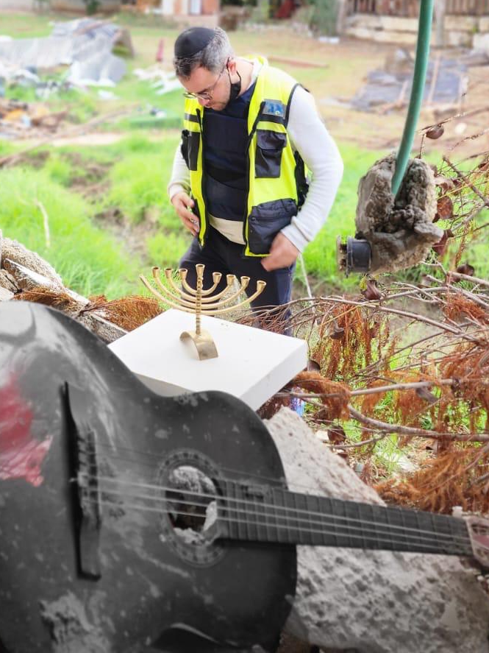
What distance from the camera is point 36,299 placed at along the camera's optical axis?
3.19 metres

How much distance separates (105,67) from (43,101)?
2284mm

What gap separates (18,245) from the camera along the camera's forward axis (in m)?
3.78

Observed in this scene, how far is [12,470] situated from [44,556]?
0.15 m

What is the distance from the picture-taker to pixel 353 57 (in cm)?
1455

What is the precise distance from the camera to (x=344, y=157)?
29.6 ft

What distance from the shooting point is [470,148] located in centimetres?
1093

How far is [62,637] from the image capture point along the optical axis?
1.20 m

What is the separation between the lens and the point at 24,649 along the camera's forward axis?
116cm

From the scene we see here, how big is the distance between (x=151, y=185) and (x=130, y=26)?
9777 millimetres

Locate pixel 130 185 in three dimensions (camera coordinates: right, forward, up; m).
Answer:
(-1.40, 8.76, 1.74)

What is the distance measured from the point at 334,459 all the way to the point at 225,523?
579mm

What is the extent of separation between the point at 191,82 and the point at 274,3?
1585 cm

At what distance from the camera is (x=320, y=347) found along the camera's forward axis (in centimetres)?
267

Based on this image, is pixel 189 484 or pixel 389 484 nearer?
pixel 189 484

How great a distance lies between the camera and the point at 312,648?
1.89 metres

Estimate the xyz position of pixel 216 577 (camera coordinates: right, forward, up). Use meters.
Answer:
(-0.06, 1.45, -0.47)

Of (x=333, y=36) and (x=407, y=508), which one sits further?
(x=333, y=36)

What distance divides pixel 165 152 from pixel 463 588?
8.89 metres

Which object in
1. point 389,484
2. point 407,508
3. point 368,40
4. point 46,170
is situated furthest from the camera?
point 368,40

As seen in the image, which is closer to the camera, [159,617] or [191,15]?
[159,617]

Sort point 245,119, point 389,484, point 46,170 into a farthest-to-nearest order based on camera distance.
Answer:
point 46,170, point 245,119, point 389,484

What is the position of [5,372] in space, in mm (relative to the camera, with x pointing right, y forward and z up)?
(-420, 1267, -80)
